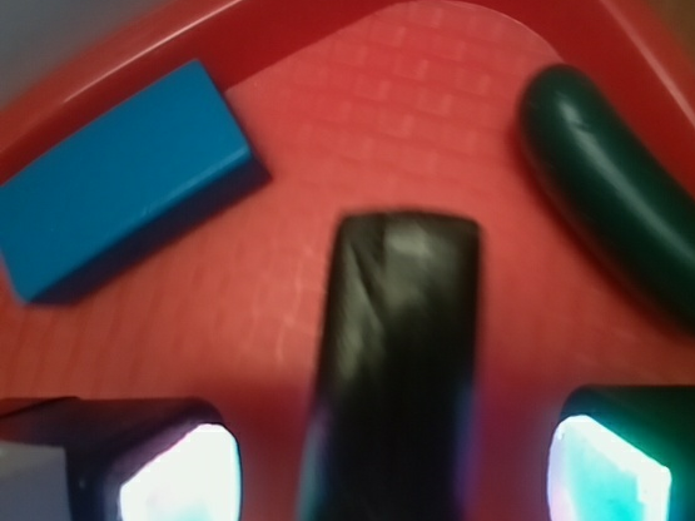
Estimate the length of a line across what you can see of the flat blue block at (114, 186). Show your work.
Physical size ≈ 3.2 cm
Edges: (79, 130), (152, 247)
Apparent size = √((152 − 79)² + (247 − 130)²) = 138 px
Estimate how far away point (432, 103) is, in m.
0.106
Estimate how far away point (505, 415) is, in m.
0.096
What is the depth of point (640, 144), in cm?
8.3
